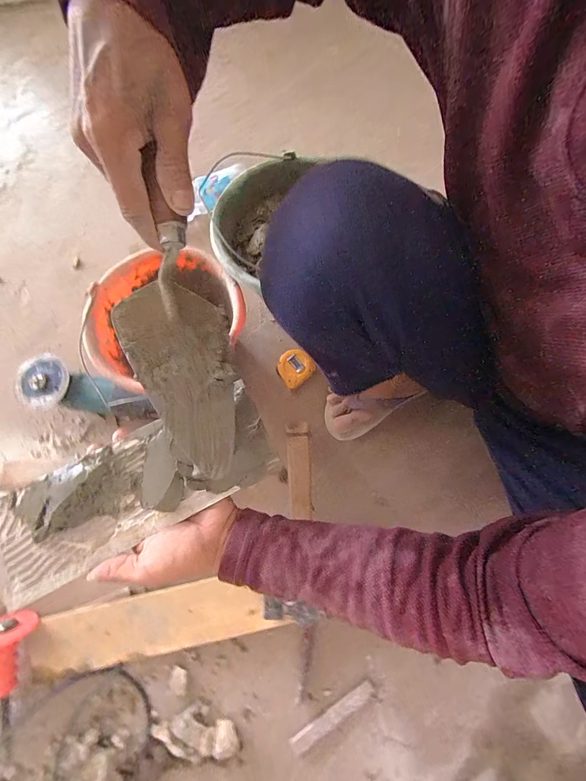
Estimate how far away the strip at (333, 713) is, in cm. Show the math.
Edges: (292, 750), (373, 685)
True size ≈ 16.0 cm
Size in pixels = √((373 − 292)² + (750 − 685)²) = 104 px
Focal length ≈ 310 px
Depth = focal length × true size / size in pixels = 310 × 16.0 / 104 = 47.7 cm
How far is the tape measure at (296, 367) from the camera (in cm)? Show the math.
Edges: (282, 380), (308, 355)
True size ≈ 7.2 cm
Size in pixels = √((308 − 282)² + (380 − 355)²) = 36 px
Depth = focal length × true size / size in pixels = 310 × 7.2 / 36 = 62.0 cm
